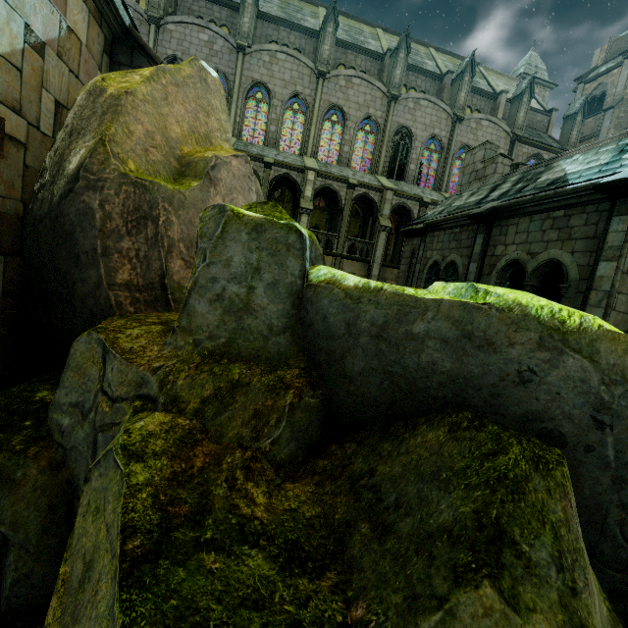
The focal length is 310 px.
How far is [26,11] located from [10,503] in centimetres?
618

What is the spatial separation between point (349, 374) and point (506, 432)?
0.93 meters

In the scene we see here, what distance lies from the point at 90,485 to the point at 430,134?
3165 centimetres

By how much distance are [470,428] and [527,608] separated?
691mm

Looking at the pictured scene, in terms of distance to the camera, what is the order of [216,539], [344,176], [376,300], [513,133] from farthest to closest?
[513,133] > [344,176] > [376,300] > [216,539]

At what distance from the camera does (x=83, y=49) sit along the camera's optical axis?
5.70m

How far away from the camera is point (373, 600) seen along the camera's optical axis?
50.9 inches

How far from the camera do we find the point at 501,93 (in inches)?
1187

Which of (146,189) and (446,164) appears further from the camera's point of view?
(446,164)

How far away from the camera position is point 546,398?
5.07 ft

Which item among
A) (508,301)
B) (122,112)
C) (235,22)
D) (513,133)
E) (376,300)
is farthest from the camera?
(513,133)

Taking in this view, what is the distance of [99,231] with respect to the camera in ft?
11.6

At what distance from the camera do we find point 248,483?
5.56ft

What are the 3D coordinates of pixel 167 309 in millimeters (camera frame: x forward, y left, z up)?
(3746, 1750, 53)

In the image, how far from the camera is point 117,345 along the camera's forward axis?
243 centimetres

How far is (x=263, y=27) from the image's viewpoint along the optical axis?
85.1ft

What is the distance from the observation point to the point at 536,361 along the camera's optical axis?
1566 millimetres

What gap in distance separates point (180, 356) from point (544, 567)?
221 centimetres

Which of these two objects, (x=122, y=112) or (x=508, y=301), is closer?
(x=508, y=301)

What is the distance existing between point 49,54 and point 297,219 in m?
17.8

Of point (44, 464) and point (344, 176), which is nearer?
point (44, 464)

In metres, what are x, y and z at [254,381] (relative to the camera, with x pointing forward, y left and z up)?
(2.09, 0.40, -0.45)

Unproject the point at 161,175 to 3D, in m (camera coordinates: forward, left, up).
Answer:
(4.21, 2.05, 1.86)
